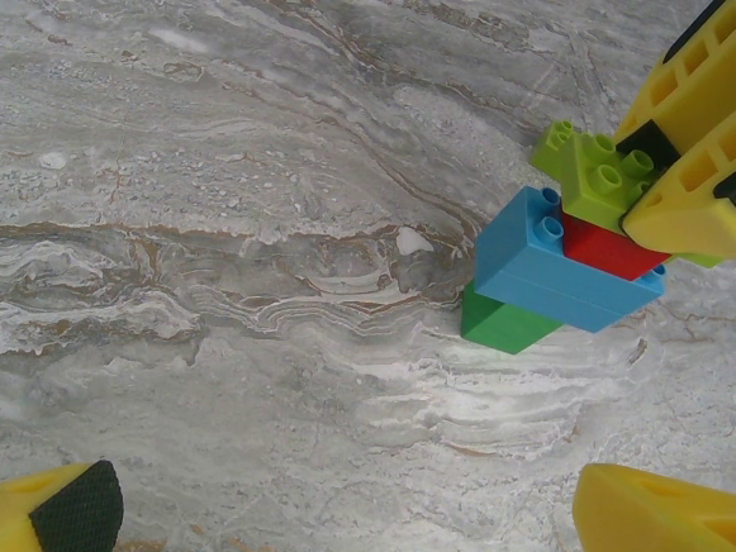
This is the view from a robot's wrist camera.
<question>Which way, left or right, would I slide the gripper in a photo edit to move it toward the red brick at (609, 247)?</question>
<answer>right</answer>
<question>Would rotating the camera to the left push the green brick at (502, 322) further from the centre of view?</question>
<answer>yes</answer>
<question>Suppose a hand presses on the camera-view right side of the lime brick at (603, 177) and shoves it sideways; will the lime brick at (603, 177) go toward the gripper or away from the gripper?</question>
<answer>toward the gripper</answer>
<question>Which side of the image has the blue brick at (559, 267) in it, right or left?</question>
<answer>right</answer>
